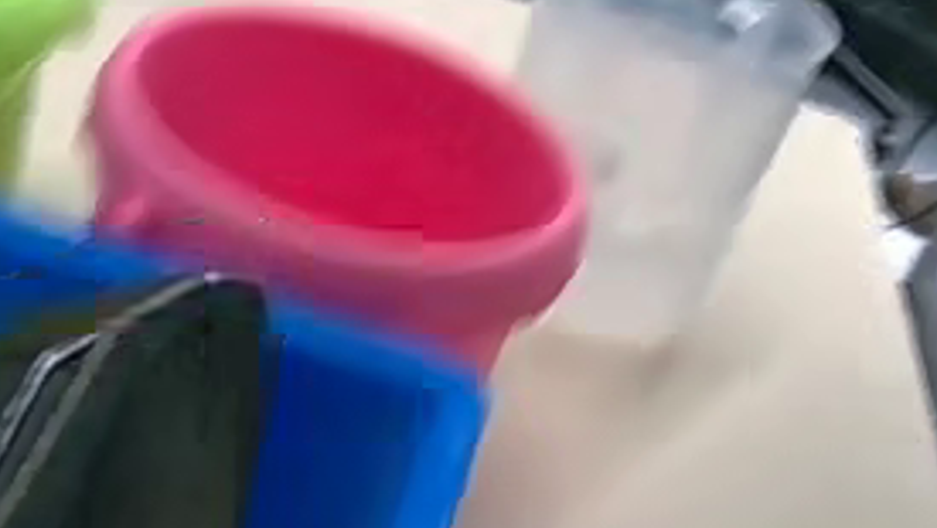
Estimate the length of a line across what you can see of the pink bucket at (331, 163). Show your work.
Real size ≈ 10.8 cm
Endpoints: (100, 77), (579, 256)
Size in the image = √((579 − 100)² + (256 − 77)²) = 511 px
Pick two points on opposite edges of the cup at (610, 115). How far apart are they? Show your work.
Real size ≈ 8.0 cm
Endpoints: (522, 70), (752, 189)
Size in the image = √((752 − 522)² + (189 − 70)²) = 259 px
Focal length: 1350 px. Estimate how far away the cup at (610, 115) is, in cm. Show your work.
Distance from the camera = focal length × real size ÷ size in the image = 1350 × 8.0 ÷ 259 = 41.7 cm
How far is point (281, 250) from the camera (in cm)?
26.5
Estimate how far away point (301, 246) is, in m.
0.266
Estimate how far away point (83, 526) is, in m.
0.065
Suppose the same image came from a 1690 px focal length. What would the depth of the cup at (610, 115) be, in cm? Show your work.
Distance from the camera = focal length × real size ÷ size in the image = 1690 × 8.0 ÷ 259 = 52.2 cm
